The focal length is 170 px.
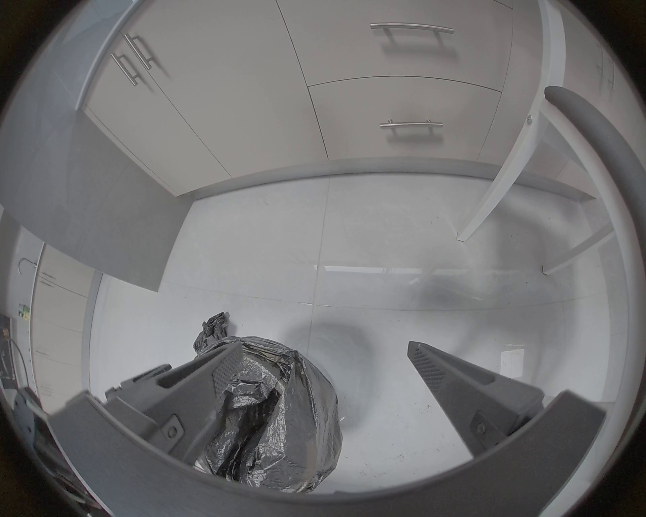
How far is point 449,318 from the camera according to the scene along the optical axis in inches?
13.98

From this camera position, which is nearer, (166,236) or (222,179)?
(222,179)

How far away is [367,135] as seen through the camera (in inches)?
15.50

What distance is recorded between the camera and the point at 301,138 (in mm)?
425

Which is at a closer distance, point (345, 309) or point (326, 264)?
point (345, 309)

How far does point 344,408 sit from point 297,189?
694 mm

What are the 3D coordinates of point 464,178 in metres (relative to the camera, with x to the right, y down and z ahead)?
(0.506, -0.286, 0.482)

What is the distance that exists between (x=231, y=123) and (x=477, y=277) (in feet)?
2.594

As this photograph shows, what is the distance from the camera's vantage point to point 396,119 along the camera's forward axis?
0.335 m

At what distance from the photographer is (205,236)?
2.171ft

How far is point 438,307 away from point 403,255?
0.161 metres

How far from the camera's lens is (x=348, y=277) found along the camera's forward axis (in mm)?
456

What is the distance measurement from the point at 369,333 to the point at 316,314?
0.141 meters

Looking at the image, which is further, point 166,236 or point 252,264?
point 166,236

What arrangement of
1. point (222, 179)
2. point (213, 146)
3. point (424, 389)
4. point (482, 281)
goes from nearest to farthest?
point (424, 389)
point (482, 281)
point (213, 146)
point (222, 179)

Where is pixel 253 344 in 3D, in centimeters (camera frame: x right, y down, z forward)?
(-8.4, 10.3, 18.9)

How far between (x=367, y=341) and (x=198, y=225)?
0.846m

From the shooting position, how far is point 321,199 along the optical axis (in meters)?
0.579

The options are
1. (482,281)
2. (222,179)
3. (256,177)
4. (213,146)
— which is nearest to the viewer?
(482,281)

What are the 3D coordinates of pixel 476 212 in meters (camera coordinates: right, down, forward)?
(0.359, -0.107, 0.316)

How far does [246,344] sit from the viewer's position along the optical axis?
18.9 cm

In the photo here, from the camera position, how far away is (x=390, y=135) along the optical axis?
381 millimetres

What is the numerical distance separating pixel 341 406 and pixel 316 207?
57.6 cm
